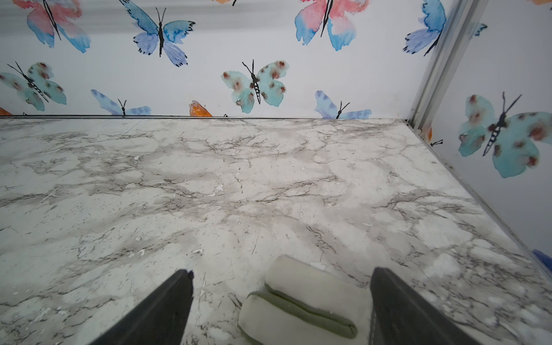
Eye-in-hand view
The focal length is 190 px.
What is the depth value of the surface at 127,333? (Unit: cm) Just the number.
6.2
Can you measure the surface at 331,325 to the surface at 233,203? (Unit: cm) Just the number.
16.4
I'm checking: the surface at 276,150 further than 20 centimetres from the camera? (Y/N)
Y.
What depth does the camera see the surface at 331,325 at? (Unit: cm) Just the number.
14.9
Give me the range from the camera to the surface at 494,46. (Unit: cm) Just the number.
29.9
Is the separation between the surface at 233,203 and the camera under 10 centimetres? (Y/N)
N.
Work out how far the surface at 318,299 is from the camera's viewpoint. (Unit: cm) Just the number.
16.1
